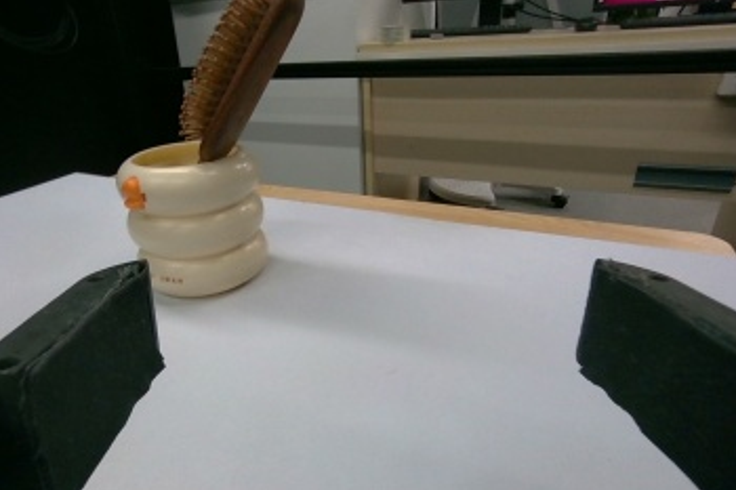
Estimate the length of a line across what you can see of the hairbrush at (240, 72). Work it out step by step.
Real size ≈ 4.5 cm
Opposite edges: (202, 53), (266, 85)
Apparent size = √((266 - 202)² + (85 - 53)²) = 72 px
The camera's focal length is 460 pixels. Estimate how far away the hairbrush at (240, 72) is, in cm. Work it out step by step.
Depth = focal length × real size / apparent size = 460 × 4.5 / 72 = 28.8 cm
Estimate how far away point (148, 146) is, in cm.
156.4
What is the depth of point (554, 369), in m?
0.248
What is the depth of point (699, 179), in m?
1.183
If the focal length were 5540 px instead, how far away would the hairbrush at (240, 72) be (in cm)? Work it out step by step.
Depth = focal length × real size / apparent size = 5540 × 4.5 / 72 = 346.2 cm
